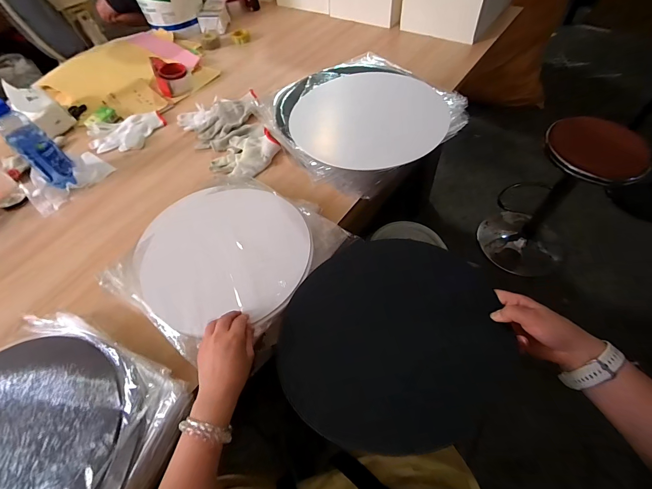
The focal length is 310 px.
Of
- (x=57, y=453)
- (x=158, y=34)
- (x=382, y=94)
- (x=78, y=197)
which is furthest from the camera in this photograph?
(x=158, y=34)

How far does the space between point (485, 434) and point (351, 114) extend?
3.596 feet

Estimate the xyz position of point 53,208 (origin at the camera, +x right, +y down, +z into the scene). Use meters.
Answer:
(-0.630, -0.083, 0.728)

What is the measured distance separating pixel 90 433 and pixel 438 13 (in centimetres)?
134.1

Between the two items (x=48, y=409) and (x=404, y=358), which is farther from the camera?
(x=404, y=358)

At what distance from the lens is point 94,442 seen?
1.303 ft

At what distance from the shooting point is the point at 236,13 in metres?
1.266

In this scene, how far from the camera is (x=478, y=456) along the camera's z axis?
41.60 inches

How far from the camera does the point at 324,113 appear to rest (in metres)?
0.634

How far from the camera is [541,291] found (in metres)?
1.303

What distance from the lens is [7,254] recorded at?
66.7 cm

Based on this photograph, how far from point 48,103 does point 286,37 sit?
773mm

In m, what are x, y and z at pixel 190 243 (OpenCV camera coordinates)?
(-0.249, -0.002, 0.578)

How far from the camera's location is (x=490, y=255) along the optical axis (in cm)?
147.6

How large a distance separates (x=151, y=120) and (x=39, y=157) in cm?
27.8

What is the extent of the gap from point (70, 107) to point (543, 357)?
4.236 ft

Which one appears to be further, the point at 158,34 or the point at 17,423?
the point at 158,34

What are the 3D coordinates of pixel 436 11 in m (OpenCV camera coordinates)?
(0.356, -0.754, 1.017)

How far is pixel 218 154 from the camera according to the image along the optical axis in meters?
0.792

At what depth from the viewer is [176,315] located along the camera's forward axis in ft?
1.679

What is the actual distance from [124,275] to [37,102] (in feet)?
2.176

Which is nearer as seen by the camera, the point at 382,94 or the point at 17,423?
the point at 17,423

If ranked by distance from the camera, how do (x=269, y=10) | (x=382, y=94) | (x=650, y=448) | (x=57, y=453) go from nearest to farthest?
(x=650, y=448) < (x=57, y=453) < (x=382, y=94) < (x=269, y=10)
